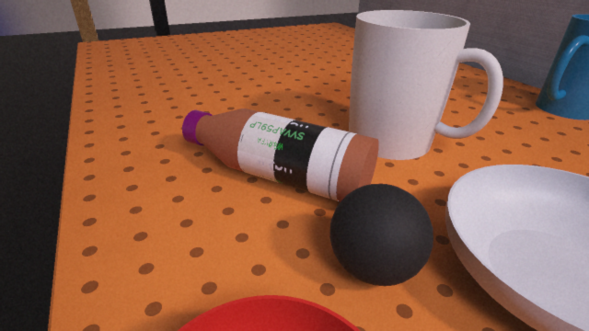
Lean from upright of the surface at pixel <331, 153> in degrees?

49

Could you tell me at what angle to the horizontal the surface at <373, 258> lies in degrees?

76

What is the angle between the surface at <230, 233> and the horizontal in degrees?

0

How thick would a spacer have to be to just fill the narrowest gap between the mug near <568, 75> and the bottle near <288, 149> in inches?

10

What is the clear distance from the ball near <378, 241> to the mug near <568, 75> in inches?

12

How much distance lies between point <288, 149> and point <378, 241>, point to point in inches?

4

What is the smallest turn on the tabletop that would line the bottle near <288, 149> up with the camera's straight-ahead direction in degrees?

64

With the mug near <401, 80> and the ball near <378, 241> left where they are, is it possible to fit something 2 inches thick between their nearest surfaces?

yes

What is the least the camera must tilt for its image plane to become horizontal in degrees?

57

